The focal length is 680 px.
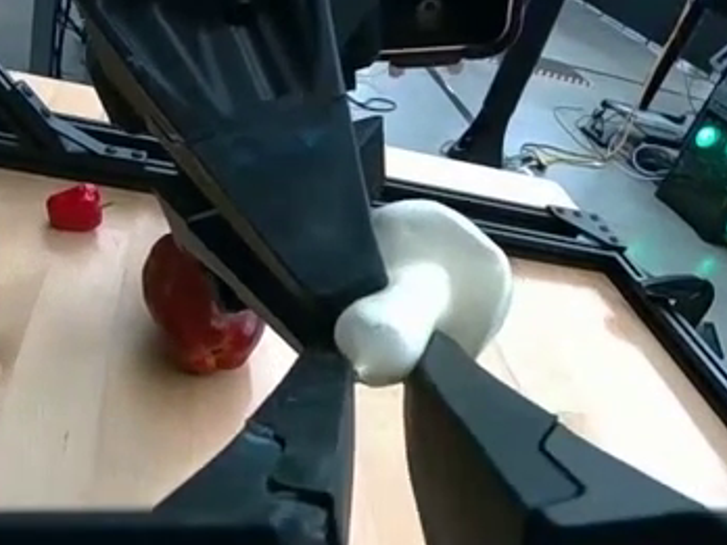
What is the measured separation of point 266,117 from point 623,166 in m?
3.975

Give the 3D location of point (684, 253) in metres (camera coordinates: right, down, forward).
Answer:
(1.376, -0.083, 3.051)

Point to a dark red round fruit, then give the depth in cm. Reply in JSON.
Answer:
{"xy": [193, 301], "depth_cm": 35.3}

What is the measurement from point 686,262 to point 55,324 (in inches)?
119.76

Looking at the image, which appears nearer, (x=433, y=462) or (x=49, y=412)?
(x=433, y=462)

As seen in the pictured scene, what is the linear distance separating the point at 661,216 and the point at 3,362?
11.248 feet

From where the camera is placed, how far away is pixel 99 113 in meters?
0.583

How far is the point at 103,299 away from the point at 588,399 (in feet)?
1.063

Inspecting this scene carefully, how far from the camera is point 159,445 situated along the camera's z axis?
0.328 meters

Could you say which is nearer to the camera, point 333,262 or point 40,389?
point 333,262

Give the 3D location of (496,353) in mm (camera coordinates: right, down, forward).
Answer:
(91, 56, 483)

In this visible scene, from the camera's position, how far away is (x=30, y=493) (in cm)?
28.5

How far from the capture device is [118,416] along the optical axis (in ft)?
1.096

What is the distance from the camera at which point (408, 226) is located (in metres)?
0.117

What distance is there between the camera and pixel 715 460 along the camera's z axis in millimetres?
463

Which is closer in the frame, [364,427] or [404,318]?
[404,318]

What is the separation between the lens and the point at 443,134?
129.01 inches

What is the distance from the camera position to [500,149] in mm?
3045
